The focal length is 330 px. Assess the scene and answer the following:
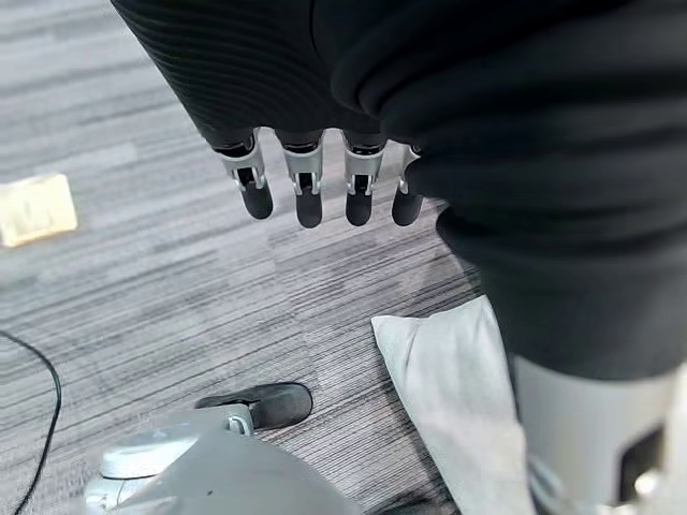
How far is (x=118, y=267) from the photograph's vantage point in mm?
538

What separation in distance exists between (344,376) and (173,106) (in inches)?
22.88

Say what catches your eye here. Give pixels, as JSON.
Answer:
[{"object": "small yellowish tag", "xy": [37, 209]}, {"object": "white cushion", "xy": [463, 396]}]

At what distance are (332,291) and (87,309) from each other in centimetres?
37.7

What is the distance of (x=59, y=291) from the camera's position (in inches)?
20.39

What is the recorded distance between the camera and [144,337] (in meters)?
0.52

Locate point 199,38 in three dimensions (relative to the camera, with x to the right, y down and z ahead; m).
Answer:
(-0.031, -0.049, 0.069)

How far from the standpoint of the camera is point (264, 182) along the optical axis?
6.22 inches

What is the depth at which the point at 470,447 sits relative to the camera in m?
0.41

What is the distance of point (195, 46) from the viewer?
7.1 centimetres

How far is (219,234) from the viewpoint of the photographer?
573mm

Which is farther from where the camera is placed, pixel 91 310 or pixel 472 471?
pixel 91 310

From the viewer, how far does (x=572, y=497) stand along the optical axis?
0.08 metres

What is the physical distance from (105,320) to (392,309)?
1.480 ft

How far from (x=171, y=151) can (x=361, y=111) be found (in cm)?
64.5

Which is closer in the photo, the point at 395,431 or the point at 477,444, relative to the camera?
the point at 477,444

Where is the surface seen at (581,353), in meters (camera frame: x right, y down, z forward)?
(0.043, 0.015, 0.064)

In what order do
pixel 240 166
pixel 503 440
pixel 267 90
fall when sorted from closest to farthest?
pixel 267 90
pixel 240 166
pixel 503 440
